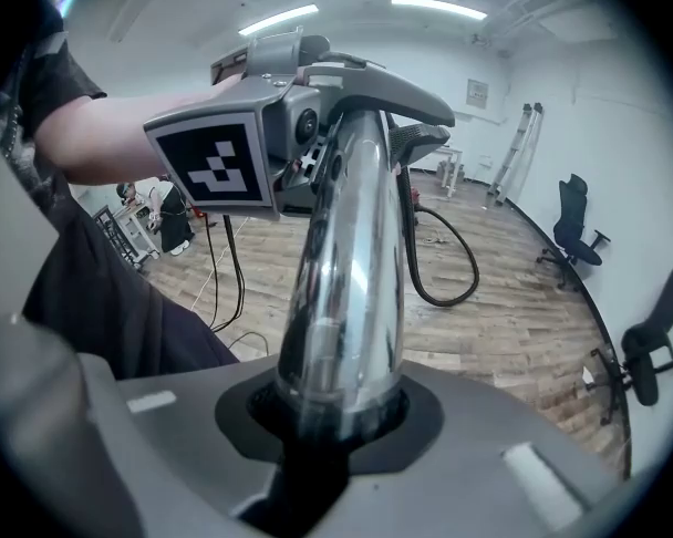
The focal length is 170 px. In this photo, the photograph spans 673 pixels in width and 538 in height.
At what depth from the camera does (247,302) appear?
1.134 m

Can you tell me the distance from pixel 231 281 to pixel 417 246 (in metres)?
1.685

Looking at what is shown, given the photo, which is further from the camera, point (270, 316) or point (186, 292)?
point (186, 292)

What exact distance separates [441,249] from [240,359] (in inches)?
70.53

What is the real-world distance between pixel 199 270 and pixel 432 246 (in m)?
2.301

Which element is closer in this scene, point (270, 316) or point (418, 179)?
point (270, 316)

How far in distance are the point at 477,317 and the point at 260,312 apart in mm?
1489

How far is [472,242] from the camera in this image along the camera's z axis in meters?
1.476

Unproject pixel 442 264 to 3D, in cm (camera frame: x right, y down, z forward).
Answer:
(89.7, -4.2, 129.1)

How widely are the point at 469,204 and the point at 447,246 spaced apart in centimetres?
150.6

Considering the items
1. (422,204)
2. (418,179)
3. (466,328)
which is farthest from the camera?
(418,179)

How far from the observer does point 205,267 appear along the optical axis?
1.452 meters

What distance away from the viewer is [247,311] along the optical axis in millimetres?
1079

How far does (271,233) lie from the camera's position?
5.829 feet

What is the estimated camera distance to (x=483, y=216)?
1.891m

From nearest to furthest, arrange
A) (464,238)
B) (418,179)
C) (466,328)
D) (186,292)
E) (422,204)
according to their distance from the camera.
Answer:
1. (466,328)
2. (186,292)
3. (464,238)
4. (422,204)
5. (418,179)

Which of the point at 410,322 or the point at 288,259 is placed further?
the point at 288,259

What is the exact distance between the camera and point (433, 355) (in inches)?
31.63

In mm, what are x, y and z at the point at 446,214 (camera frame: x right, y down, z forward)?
(1438, -714, 1911)

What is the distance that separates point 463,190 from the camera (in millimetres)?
2578

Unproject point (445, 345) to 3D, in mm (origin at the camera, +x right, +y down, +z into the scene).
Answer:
(638, 448, 831)

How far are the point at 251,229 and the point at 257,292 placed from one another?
103.0 centimetres

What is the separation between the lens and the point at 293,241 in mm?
1623
